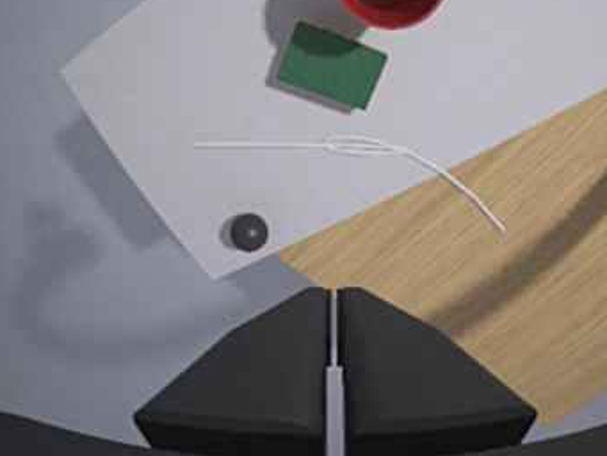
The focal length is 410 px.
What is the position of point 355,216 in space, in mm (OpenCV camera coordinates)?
(57, -13, 458)

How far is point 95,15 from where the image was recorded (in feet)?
3.37

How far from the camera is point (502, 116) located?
38.9 cm

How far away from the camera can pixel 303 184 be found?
0.44 meters

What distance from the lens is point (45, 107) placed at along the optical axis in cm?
118.3

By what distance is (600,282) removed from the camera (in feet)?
1.69

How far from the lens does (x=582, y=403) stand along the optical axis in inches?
27.58

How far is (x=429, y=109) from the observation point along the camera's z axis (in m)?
0.39

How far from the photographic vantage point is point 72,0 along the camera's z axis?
1.00 meters

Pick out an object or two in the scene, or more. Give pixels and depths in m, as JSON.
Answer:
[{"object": "ball", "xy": [250, 232], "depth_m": 0.425}, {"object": "sponge", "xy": [331, 65], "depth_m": 0.346}]

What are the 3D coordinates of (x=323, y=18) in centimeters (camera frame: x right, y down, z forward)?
(1.6, -19.2, 34.7)
